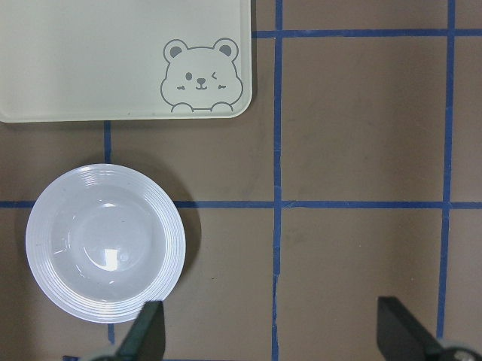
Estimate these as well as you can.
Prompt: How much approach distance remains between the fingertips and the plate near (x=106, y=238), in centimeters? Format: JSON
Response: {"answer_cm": 34.1}

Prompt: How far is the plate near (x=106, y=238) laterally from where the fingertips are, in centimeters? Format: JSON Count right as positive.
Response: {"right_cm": -21.0}

